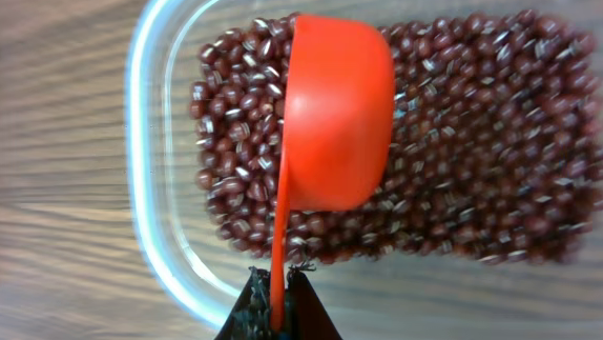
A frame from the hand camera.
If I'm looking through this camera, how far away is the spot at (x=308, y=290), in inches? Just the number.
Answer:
3.1
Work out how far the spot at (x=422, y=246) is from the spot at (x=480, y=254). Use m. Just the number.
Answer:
0.020
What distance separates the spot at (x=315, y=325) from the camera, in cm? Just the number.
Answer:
6.3
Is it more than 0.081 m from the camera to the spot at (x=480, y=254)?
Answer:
yes
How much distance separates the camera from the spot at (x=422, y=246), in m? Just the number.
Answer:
0.131
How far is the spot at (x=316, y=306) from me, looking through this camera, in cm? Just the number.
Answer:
7.1
